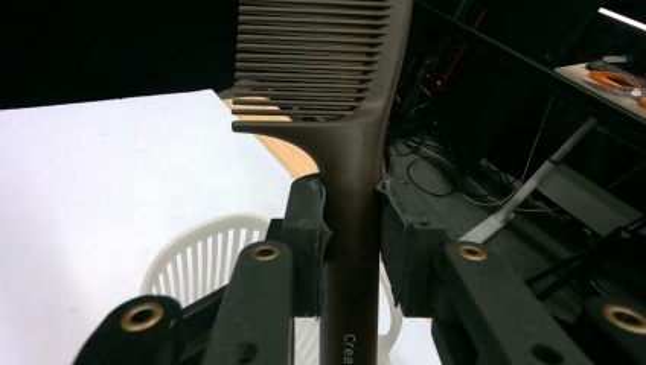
If you measured from the camera, would pixel 125,283 or pixel 454,330 be closer?
Answer: pixel 454,330
If you measured from the camera, would the dark brown comb seen at 346,114 or the basket seen at 206,263 be closer?
Answer: the dark brown comb
If you measured from the camera, would pixel 518,193 or pixel 456,90 be closer?
Answer: pixel 518,193
If you measured from the camera, would pixel 361,336 or pixel 75,222 be closer?
Answer: pixel 361,336
The basket seen at 206,263 and the dark brown comb seen at 346,114: distance? No need to be exact.
Answer: about 17 centimetres
What's the camera's distance to pixel 486,216? No need to be exact.
Answer: about 153 centimetres
Now find how far pixel 518,193 is from pixel 456,90. No need to be exact.
Answer: about 59 centimetres
